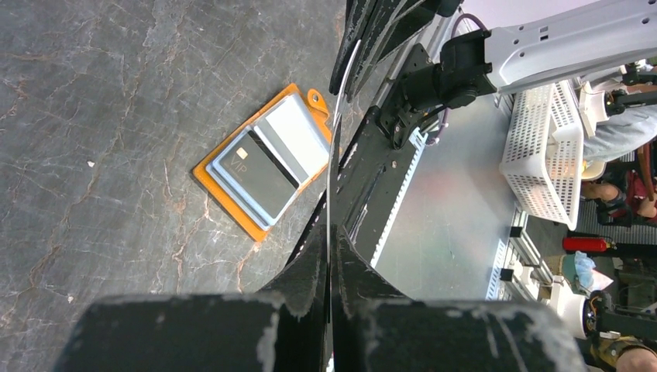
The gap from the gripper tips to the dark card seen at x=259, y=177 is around twenty-two centimetres.
